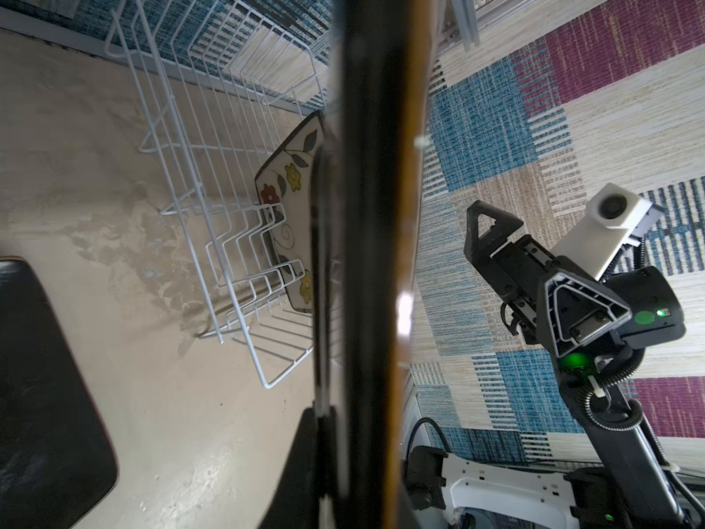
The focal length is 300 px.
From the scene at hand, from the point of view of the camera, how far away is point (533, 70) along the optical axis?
0.613 m

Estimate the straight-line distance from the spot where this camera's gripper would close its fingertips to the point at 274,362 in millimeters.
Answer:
397

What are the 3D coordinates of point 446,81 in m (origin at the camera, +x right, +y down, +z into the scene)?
(0.220, -0.403, 0.691)

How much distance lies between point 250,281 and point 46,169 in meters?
0.251

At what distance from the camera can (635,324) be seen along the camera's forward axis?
31.0 centimetres

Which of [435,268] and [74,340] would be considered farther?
[435,268]

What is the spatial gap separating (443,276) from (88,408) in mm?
724

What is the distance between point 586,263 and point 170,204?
1.527 ft

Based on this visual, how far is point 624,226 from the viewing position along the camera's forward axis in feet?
0.874

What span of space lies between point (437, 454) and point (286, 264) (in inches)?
17.90

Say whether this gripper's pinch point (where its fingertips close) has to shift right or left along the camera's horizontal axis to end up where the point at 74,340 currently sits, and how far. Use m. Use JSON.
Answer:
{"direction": "left", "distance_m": 0.254}

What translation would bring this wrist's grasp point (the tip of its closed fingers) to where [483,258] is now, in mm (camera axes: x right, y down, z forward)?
(146, -55, 235)

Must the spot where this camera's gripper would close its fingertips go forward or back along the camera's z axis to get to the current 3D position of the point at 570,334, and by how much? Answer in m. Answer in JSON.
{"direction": "forward", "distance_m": 0.154}

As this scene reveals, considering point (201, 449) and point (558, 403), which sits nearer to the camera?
point (201, 449)

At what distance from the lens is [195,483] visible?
332 millimetres

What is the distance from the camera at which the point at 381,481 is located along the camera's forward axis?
0.182 feet

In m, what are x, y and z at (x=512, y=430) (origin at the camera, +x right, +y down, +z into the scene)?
(0.428, 0.417, 0.812)

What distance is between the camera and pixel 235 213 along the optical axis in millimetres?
459

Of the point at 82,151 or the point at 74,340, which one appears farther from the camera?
the point at 82,151

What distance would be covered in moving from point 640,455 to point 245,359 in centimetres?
51.2

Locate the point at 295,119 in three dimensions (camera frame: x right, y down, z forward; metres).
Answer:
(-0.130, -0.308, 0.662)

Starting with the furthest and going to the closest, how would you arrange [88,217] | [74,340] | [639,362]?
[639,362] → [88,217] → [74,340]

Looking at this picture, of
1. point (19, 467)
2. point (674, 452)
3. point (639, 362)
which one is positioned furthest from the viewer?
point (674, 452)

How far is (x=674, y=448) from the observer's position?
0.661 m

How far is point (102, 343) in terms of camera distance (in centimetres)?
28.5

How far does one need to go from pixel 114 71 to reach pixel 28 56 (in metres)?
0.079

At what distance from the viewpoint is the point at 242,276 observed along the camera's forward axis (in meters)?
0.445
